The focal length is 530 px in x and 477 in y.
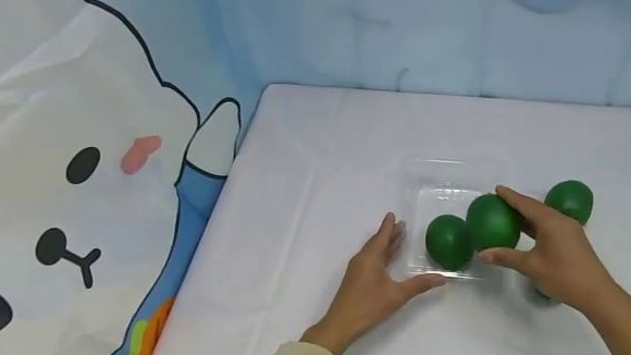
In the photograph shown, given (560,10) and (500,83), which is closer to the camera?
(560,10)

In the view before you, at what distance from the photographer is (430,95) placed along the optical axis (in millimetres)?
795

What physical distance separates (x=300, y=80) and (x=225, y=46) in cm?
15.0

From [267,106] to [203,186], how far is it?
0.184 m

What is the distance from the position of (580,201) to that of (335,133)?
34.4cm

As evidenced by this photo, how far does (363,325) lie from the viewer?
0.527 meters

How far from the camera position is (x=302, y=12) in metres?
0.687

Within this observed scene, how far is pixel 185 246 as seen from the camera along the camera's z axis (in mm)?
671

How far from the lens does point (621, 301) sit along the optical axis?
1.291 ft

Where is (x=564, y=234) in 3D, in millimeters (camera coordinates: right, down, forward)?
(219, 55, 441)

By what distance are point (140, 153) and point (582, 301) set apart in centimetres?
45.3

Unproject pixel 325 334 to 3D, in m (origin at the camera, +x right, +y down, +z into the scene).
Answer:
(0.010, 0.169, 0.517)

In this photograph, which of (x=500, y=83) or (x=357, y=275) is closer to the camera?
(x=357, y=275)

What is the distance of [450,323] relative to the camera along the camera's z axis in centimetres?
57.9

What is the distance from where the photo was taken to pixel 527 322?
1.847 ft

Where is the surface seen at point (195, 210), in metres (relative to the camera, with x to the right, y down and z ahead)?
(-0.145, 0.046, 0.693)

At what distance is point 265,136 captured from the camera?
30.87 inches

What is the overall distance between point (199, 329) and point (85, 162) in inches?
9.89

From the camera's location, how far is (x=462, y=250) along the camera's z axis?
0.585 m

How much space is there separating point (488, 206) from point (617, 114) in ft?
1.151
